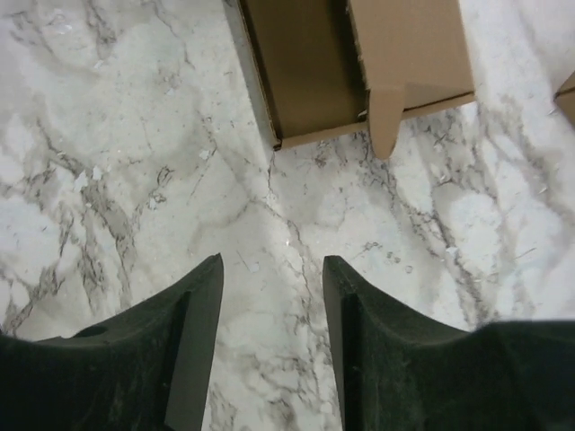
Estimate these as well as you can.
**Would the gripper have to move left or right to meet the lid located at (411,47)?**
right

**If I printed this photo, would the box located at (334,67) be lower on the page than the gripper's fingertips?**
no

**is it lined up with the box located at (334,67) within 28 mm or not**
no

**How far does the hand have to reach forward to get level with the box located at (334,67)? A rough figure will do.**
147 mm

